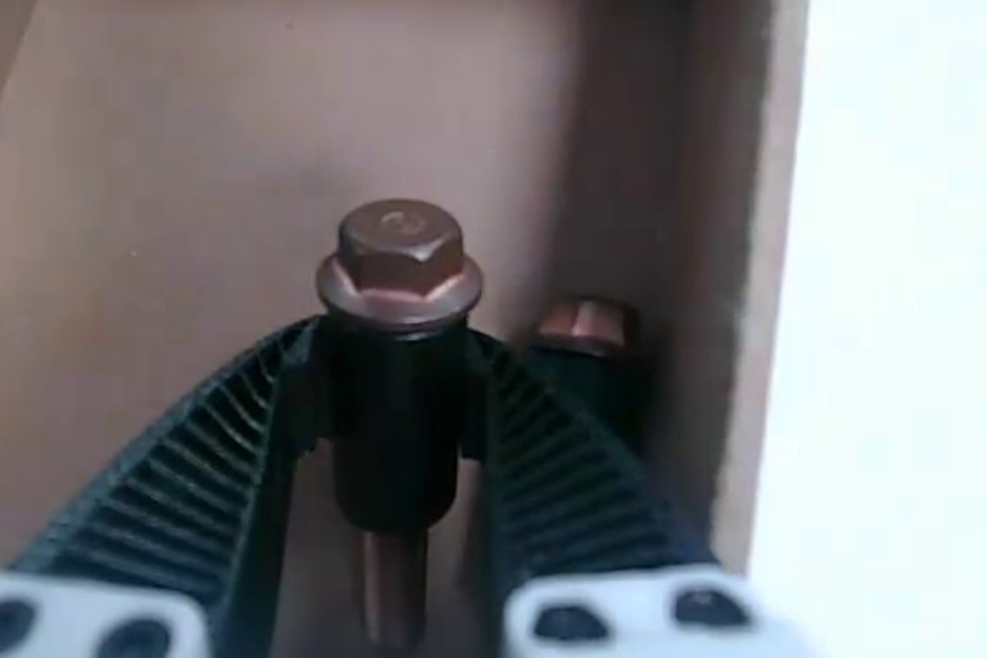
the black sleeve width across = 20mm
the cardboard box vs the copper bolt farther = The cardboard box
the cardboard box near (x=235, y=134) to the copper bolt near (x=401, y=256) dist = 74mm
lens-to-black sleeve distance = 120mm
